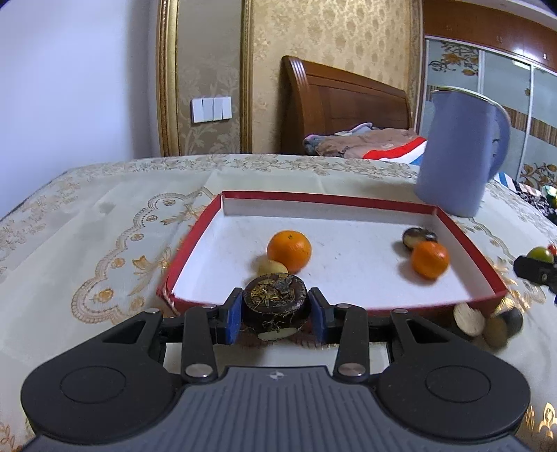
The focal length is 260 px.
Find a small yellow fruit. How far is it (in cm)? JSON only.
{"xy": [269, 266], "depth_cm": 23.2}
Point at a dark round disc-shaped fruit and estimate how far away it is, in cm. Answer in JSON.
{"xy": [413, 236], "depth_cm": 27.7}
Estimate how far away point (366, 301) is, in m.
0.223
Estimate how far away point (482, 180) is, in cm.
36.6
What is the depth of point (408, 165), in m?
0.636
